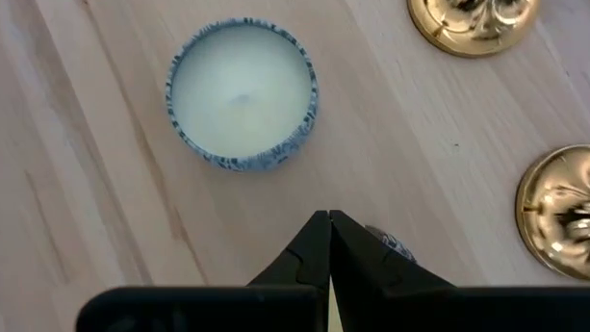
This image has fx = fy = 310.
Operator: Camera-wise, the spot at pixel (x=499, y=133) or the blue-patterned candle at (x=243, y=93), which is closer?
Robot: blue-patterned candle at (x=243, y=93)
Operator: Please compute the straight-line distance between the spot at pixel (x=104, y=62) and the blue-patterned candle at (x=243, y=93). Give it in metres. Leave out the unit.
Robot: 0.264
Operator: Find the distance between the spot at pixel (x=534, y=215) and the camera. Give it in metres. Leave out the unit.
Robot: 0.146
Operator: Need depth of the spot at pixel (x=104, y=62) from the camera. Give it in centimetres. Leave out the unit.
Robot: 31.3
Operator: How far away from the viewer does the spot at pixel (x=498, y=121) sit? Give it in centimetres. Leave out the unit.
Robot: 15.8
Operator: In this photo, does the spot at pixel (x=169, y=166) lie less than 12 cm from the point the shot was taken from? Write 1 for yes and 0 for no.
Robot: 0
